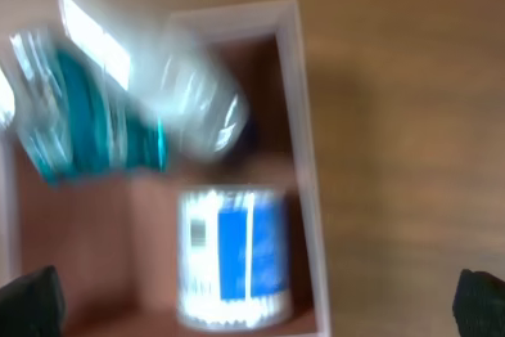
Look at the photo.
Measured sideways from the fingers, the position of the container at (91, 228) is 144 millimeters to the left.
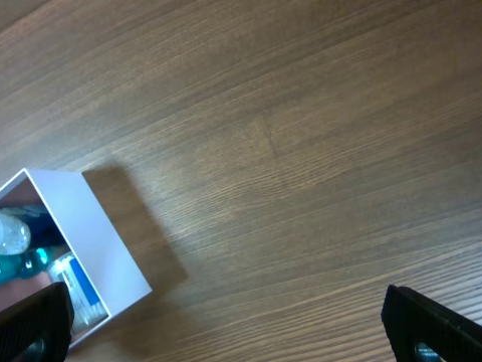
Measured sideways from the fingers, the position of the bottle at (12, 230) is 248 millimeters to the left.
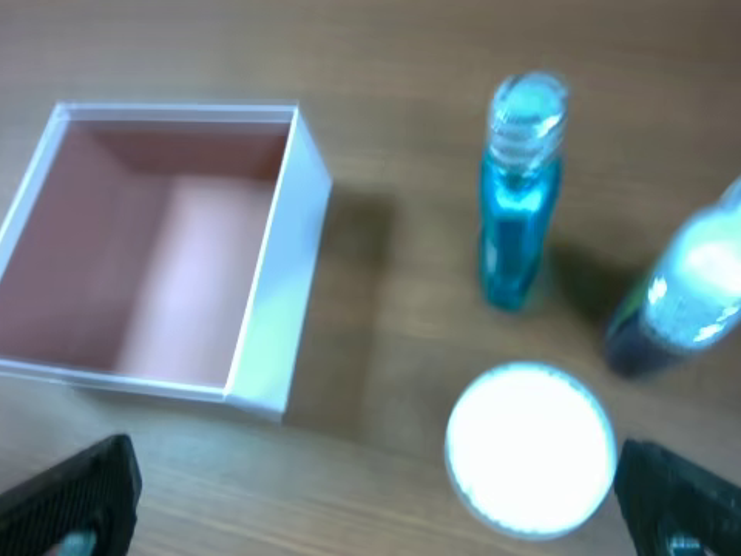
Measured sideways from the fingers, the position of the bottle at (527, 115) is 57 millimeters to the right.
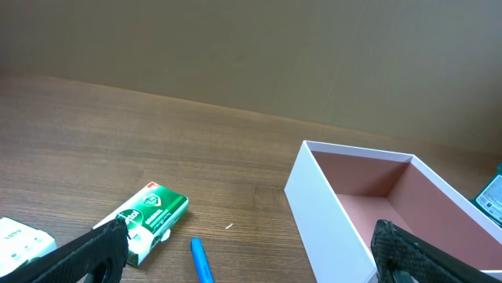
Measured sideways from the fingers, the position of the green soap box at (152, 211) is 105 millimeters to the left.
